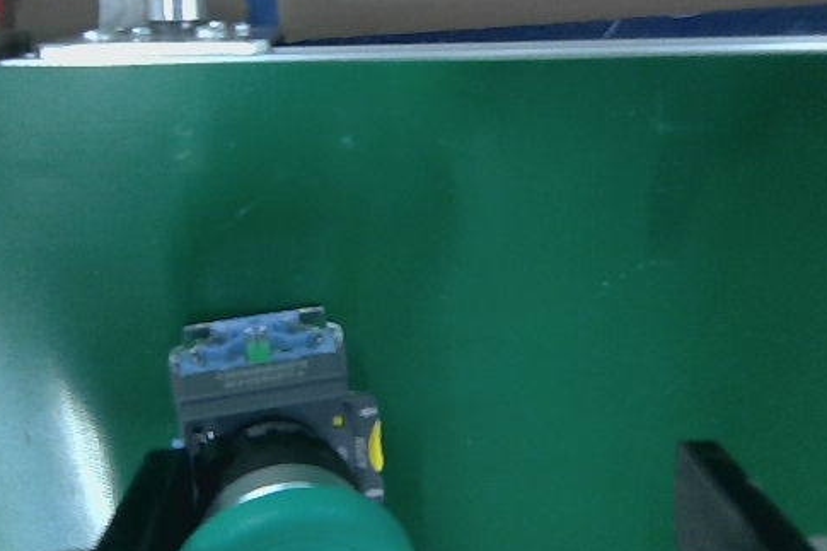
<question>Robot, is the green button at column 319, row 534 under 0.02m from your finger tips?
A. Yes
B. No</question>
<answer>B. No</answer>
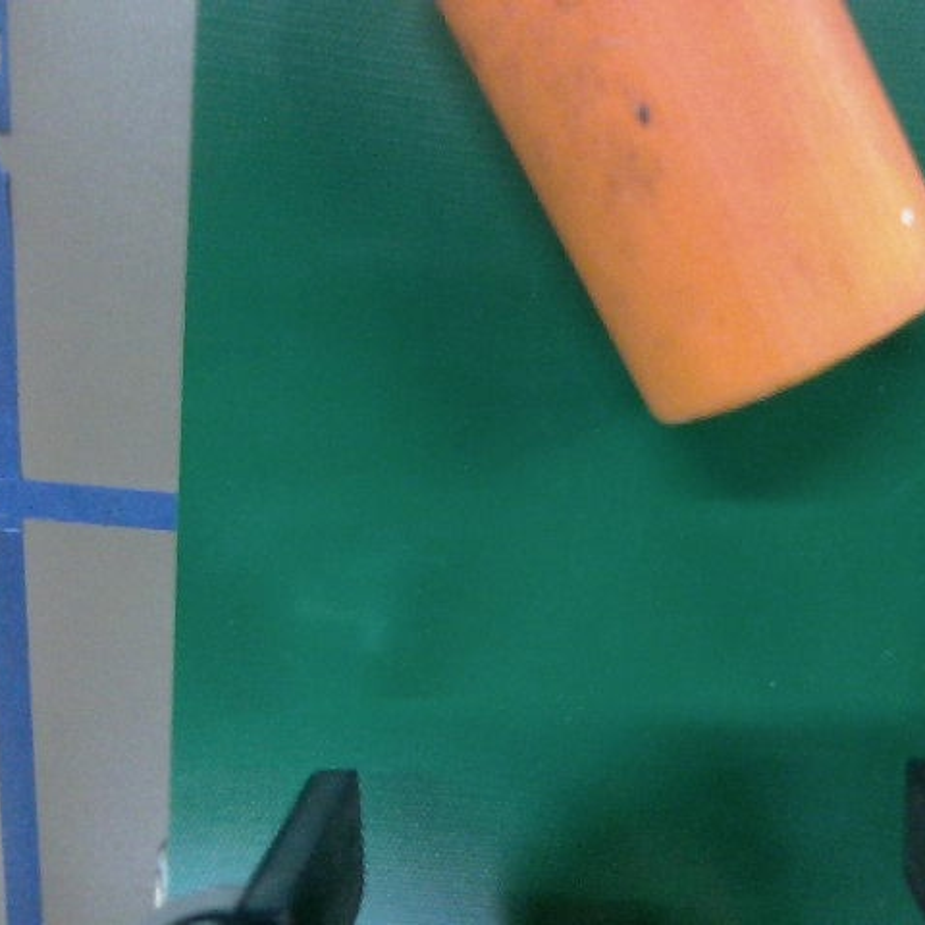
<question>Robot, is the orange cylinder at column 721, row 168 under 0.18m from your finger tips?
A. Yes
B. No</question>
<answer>A. Yes</answer>
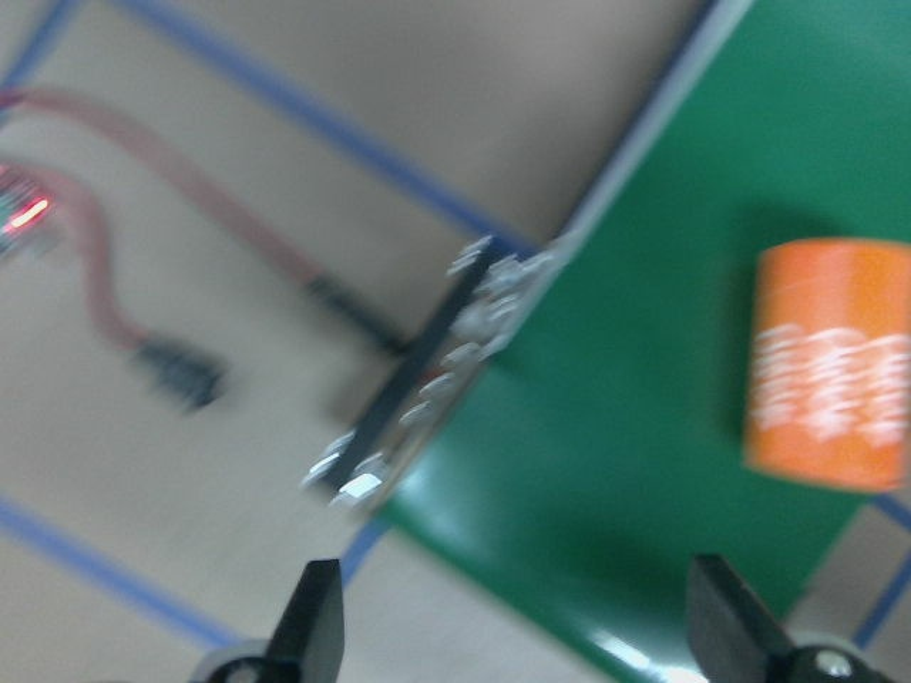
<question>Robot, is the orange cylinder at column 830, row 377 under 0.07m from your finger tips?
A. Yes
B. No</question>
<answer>B. No</answer>
